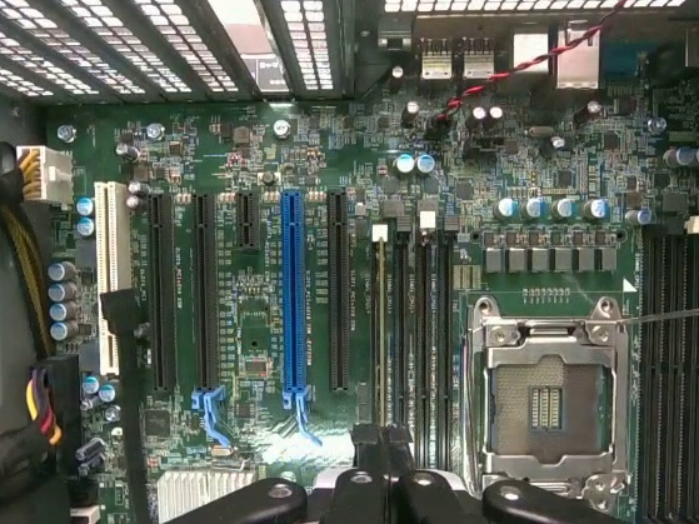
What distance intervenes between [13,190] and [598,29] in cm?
23.8

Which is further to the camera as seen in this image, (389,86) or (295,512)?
(389,86)

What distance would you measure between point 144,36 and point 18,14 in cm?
3.5

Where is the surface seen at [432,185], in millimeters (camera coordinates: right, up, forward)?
(38, 35, 229)

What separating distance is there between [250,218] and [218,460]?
118mm

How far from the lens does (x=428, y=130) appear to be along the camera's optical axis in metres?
0.228

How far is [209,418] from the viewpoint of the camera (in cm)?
22.1

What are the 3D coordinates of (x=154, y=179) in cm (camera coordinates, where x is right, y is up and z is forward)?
(-9.2, 3.9, 23.2)

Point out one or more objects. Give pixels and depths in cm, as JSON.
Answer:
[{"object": "motherboard", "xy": [249, 343], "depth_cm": 23.3}, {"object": "open processor socket", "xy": [548, 398], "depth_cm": 22.9}]

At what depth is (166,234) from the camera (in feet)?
0.751

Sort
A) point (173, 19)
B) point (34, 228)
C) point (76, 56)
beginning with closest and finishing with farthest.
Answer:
point (173, 19) < point (76, 56) < point (34, 228)

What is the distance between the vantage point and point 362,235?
0.229m

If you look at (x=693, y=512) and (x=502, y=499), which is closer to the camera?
(x=502, y=499)

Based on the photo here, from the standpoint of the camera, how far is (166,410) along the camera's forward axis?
0.767 ft

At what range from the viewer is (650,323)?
224 millimetres

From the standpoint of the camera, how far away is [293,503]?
95 millimetres

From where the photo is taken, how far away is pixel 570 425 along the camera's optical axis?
0.229m

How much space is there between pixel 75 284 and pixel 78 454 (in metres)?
0.079
